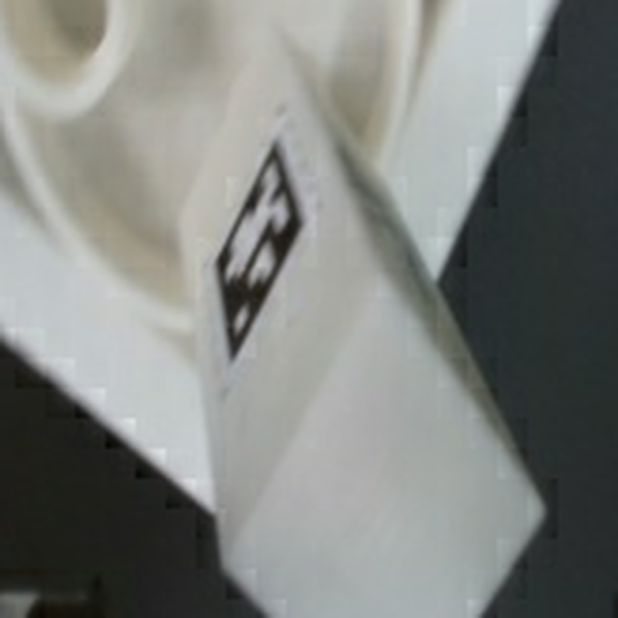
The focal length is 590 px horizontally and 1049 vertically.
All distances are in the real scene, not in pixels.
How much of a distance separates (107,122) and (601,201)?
0.15 meters

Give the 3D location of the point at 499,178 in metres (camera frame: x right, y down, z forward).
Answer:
(0.058, -0.022, 0.180)

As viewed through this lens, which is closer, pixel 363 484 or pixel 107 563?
pixel 363 484

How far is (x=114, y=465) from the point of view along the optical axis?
0.20m

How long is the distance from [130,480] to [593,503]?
160mm

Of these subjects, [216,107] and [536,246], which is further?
[536,246]

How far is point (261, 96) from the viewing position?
0.410 feet

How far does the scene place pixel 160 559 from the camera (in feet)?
0.68

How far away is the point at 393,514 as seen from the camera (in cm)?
8.9

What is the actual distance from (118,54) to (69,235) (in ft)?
0.09

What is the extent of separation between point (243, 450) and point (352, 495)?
0.71 inches

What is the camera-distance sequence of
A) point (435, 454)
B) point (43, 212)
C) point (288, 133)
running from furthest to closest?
point (43, 212), point (288, 133), point (435, 454)

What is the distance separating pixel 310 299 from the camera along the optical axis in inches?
3.59

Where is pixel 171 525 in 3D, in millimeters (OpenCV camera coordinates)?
(-47, 41, 203)

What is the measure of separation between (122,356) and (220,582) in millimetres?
73

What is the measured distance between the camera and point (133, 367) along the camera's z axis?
0.16m

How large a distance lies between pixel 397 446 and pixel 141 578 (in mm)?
146

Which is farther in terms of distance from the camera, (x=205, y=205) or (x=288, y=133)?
(x=205, y=205)

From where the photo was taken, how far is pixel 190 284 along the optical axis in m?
0.13

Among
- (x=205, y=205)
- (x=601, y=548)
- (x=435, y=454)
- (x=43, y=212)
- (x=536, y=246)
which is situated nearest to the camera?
(x=435, y=454)

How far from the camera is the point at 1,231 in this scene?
149 millimetres

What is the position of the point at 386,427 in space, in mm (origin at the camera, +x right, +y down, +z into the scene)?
(11, 10, 86)

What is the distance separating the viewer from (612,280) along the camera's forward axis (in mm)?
189
